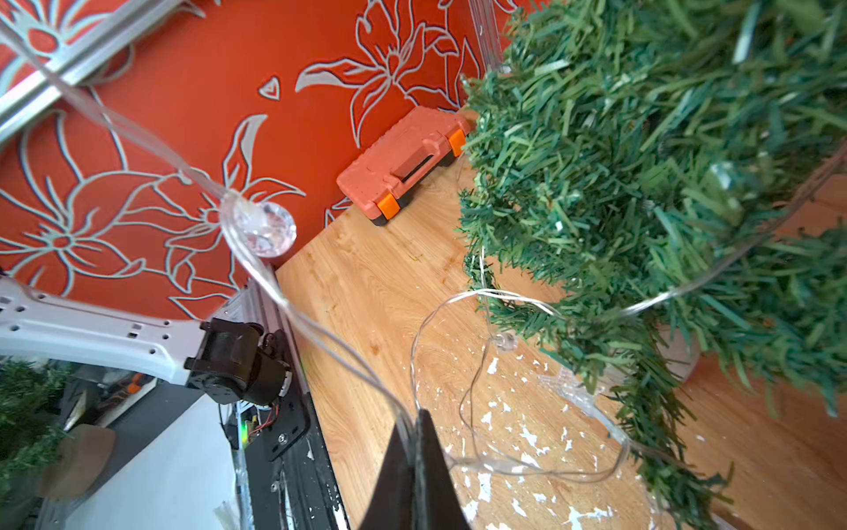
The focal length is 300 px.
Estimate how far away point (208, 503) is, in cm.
41.8
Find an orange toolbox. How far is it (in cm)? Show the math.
Location: (403, 165)
Endpoints: (356, 206), (455, 113)
Size in the image = sqrt((455 - 356)**2 + (206 - 113)**2) = 136 px
Real size ~ 26.9 cm
Depth = focal length * real size / size in the image = 300 * 26.9 / 136 = 59.3 cm
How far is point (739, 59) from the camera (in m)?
0.079
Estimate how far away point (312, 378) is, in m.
0.466
